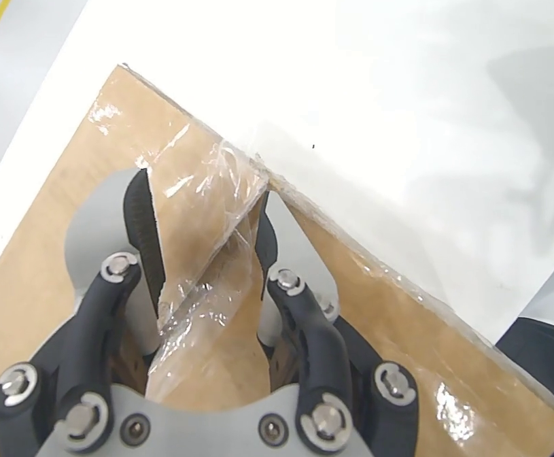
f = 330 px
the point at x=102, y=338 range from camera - 7.0 centimeters.
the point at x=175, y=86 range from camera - 34.3 centimeters.
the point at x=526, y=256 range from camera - 26.1 centimeters.
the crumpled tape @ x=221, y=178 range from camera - 14.2 centimeters.
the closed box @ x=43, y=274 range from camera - 16.8 centimeters.
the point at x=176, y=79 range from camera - 34.3 centimeters.
